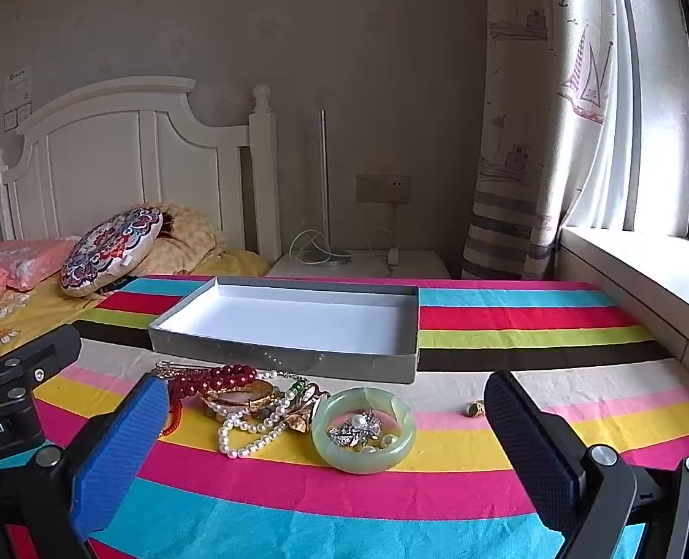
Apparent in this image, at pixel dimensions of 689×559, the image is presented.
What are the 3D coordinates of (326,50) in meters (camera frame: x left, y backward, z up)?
(0.051, -1.055, 0.735)

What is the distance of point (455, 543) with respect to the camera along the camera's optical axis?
18.0 cm

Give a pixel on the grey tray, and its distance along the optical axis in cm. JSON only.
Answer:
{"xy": [289, 350], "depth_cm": 35.0}

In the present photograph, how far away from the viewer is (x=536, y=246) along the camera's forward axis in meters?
0.668

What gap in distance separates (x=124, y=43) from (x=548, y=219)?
1.552 m

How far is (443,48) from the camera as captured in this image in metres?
1.013

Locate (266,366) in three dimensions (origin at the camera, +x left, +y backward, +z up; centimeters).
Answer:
(7.6, -36.1, -8.6)

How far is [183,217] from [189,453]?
1051 millimetres

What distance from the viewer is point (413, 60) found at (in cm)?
104.0

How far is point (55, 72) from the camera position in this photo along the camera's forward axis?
3.715 ft

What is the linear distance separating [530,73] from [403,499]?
3.011 ft

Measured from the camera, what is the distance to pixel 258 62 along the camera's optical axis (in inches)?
42.71

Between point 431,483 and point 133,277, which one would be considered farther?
point 133,277

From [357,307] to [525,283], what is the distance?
0.938ft

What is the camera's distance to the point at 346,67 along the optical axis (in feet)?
3.510

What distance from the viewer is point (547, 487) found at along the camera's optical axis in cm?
6.8

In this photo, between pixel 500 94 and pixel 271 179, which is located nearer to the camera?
pixel 500 94
